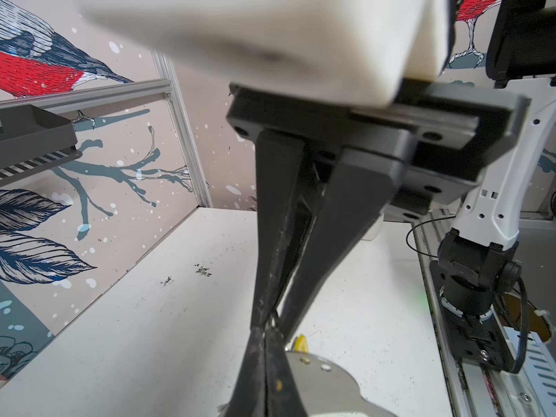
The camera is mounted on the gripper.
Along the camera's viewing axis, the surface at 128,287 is fifty-eight centimetres out.
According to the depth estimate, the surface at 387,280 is fifty-one centimetres from the camera.
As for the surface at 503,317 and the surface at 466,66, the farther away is the surface at 466,66.
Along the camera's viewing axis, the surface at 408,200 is twelve centimetres out.
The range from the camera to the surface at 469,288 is thirty-nine centimetres.
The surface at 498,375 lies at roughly thirty-five centimetres from the camera.
